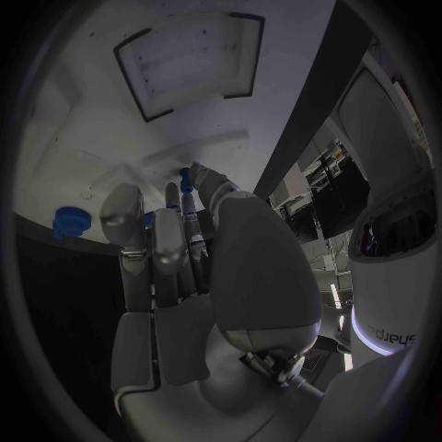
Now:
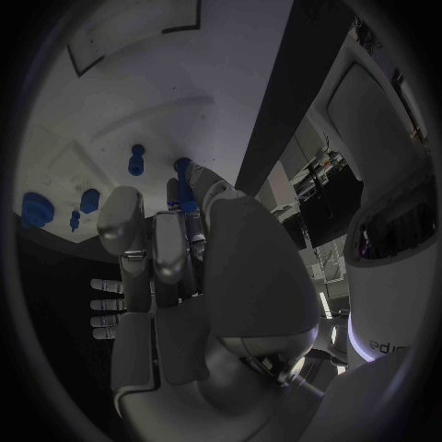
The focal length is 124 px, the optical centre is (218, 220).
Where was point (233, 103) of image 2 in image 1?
[262, 132]
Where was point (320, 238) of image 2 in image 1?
[333, 230]
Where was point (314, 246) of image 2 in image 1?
[326, 237]
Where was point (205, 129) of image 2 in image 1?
[239, 153]
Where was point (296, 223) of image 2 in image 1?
[308, 213]
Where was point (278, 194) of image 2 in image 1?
[290, 186]
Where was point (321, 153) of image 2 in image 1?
[333, 145]
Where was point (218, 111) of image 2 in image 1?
[250, 139]
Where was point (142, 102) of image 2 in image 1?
[192, 136]
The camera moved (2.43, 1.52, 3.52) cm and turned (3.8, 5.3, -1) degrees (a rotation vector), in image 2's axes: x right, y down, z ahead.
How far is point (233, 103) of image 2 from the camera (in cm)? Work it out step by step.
In image 1: (262, 132)
Lens distortion: too large to triangulate
Depth by eye ≈ 9.1 cm
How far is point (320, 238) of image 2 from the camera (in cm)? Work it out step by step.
In image 1: (333, 230)
Lens distortion: too large to triangulate
Depth by eye ≈ 80.3 cm
